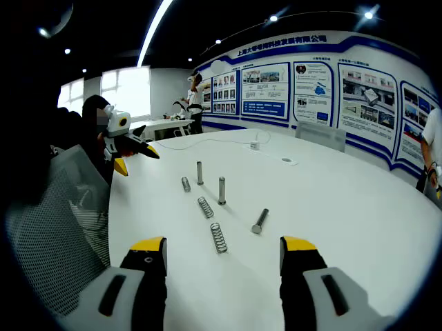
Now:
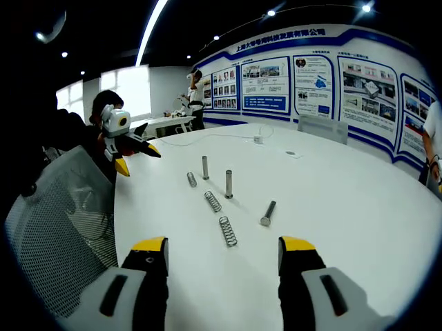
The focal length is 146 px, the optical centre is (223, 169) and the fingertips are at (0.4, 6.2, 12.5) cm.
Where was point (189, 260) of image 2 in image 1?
[181, 263]
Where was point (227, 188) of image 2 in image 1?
[220, 194]
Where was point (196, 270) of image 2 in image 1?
[188, 274]
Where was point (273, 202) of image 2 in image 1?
[266, 210]
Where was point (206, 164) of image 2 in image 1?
[200, 169]
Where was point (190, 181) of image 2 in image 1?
[185, 185]
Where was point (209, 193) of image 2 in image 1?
[202, 199]
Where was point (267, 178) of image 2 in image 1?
[261, 186]
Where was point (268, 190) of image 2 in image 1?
[261, 197]
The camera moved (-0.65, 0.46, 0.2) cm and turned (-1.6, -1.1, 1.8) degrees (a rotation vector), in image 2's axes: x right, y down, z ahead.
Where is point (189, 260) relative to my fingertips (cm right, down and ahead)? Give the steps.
Same point in image 1: (181, 263)
Lens distortion: too large to triangulate
Depth ≈ 16.1 cm
Right of the camera ≈ -4.5 cm
Down from the camera ≈ 12.0 cm
Offset = (right, down, depth) − fingertips = (-4.5, 12.0, 16.1) − (0.4, 6.2, 12.5) = (-4.9, 5.8, 3.6) cm
Is that point where the fingertips would close? no
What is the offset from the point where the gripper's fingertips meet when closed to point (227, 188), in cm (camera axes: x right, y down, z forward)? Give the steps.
Same point in image 1: (220, 194)
Lens distortion: small
Without the rotation = (220, 194) rotated by (1.6, 1.1, -1.8) degrees = (224, 190)
Shift in x = 224 − 227 = -3 px, too small to triangulate
Depth ≈ 28.0 cm
Right of the camera = (x − centre x) × depth / focal length = (227 − 223) × 28.0 / 146 = 0.8 cm
Down from the camera = (y − centre y) × depth / focal length = (188 − 169) × 28.0 / 146 = 3.6 cm
Offset = (right, down, depth) − fingertips = (0.8, 3.6, 28.0) − (0.4, 6.2, 12.5) = (0.4, -2.6, 15.5) cm
Is that point where the fingertips would close? no
